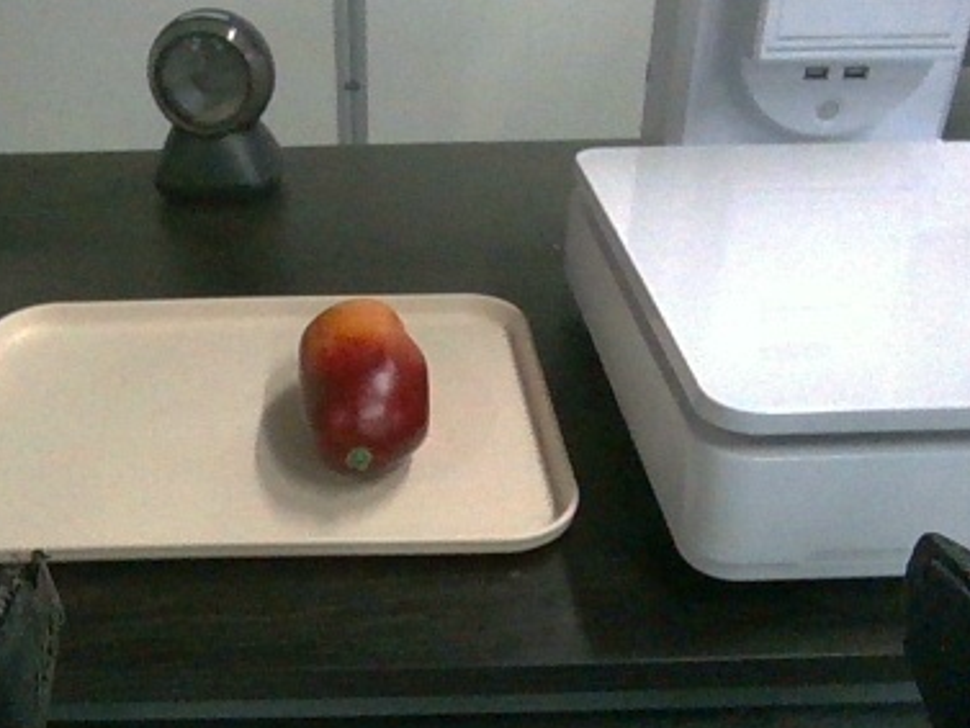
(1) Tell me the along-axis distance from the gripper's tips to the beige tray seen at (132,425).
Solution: About 35.7 centimeters along the axis.
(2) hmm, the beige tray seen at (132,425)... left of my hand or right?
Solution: I'm going with left.
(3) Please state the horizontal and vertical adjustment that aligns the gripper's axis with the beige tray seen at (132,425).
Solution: Move the gripper 13.3 centimeters left and 21.9 centimeters down.
